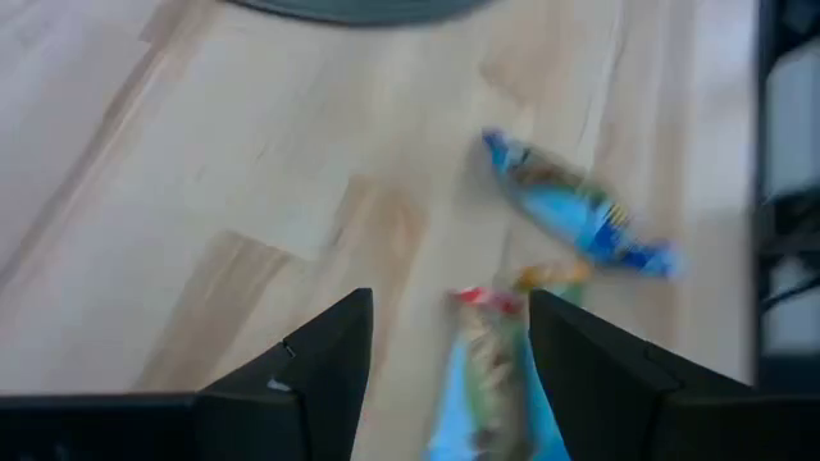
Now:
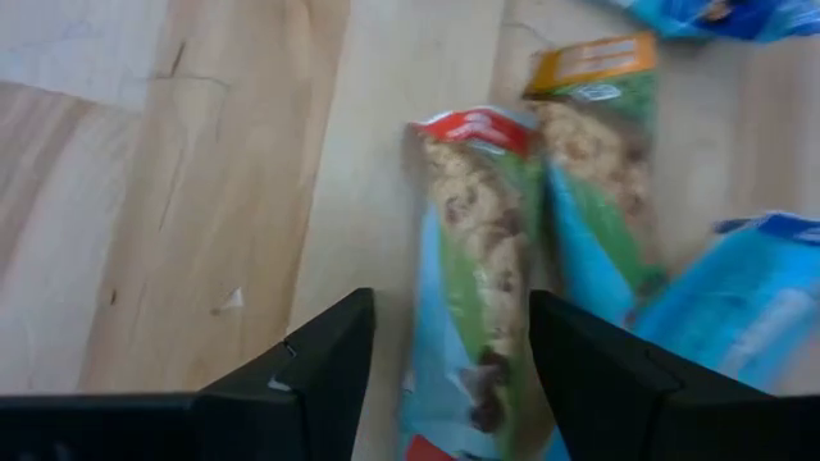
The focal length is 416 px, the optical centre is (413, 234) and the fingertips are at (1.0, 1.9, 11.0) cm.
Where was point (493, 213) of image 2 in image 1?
[495, 350]
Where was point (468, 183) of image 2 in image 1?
[484, 332]
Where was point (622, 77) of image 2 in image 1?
[567, 282]
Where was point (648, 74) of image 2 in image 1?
[583, 282]
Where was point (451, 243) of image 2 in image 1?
[471, 364]
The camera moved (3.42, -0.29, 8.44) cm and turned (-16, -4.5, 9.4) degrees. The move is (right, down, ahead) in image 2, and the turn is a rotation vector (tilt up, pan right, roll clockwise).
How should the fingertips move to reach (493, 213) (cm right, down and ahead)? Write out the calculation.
In image 1: (495, 350)
Lens distortion: small
Corrected for the turn = (495, 350) rotated by (16, 4.5, -9.4) degrees = (535, 215)
Disparity in x = 535 - 493 = 42 px
Pixels from centre = 535 - 413 = 122 px
Depth = (focal length × move right - pixels from centre × move ahead) / disparity = (416 × 3.42 - 122 × 8.44) / 42 = (1422.72 - 1029.68) / 42 = 393.04 / 42 = 9.4 cm
Right of the camera = (x - centre x) × depth / focal length = (493 - 413) × 9.4 / 416 = 1.8 cm
Down from the camera = (y - centre y) × depth / focal length = (213 - 234) × 9.4 / 416 = -0.5 cm
From the fingertips = (right, down, depth) - fingertips = (1.8, -0.5, 9.4) - (1.0, 1.9, 11.0) = (0.8, -2.4, -1.6) cm
Would closing now pinch that exact spot? no
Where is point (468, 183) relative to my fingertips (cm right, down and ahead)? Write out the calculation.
In image 1: (484, 332)
Lens distortion: small
Corrected for the turn = (484, 332) rotated by (16, 4.5, -9.4) degrees = (522, 200)
Disparity in x = 522 - 468 = 54 px
Pixels from centre = 522 - 413 = 109 px
Depth = (focal length × move right - pixels from centre × move ahead) / disparity = (416 × 3.42 - 109 × 8.44) / 54 = (1422.72 - 919.96) / 54 = 502.76 / 54 = 9.3 cm
Right of the camera = (x - centre x) × depth / focal length = (468 - 413) × 9.3 / 416 = 1.2 cm
Down from the camera = (y - centre y) × depth / focal length = (183 - 234) × 9.3 / 416 = -1.1 cm
From the fingertips = (right, down, depth) - fingertips = (1.2, -1.1, 9.3) - (1.0, 1.9, 11.0) = (0.2, -3.0, -1.7) cm
Would closing now pinch that exact spot? no
